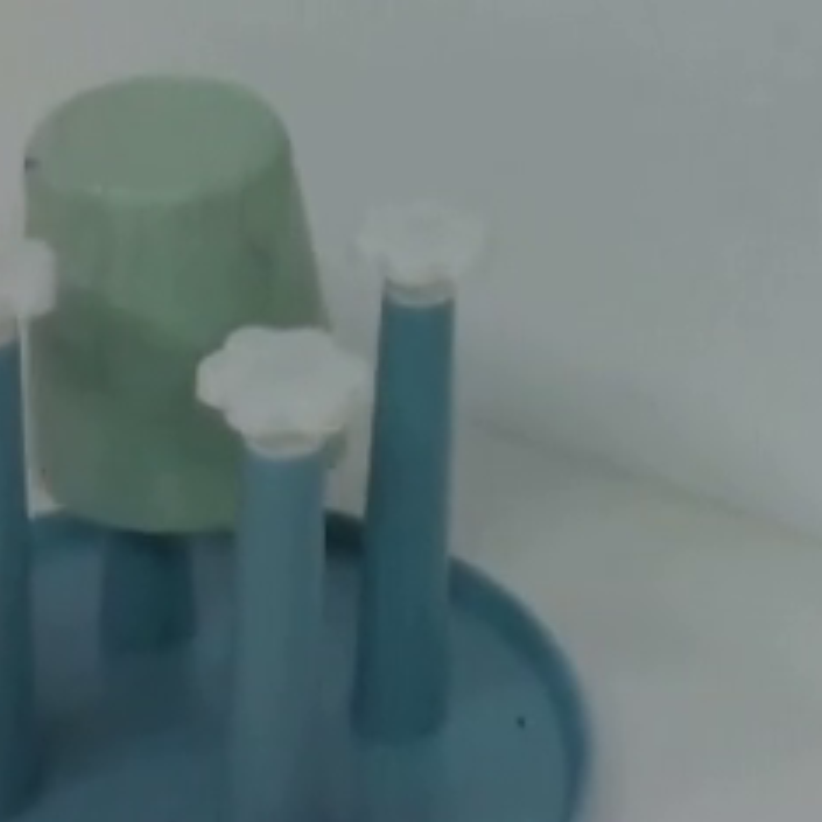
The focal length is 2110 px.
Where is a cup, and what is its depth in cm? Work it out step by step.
Pixel: (155, 306)
Edge pixels: (168, 77), (185, 528)
Apparent span = √((185 - 168)² + (528 - 77)²) = 451 px
Actual span ≈ 9.2 cm
Distance = focal length × actual span / apparent span = 2110 × 9.2 / 451 = 43.0 cm
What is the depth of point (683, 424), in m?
0.585
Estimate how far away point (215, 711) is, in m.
0.489
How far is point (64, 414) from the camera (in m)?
0.426
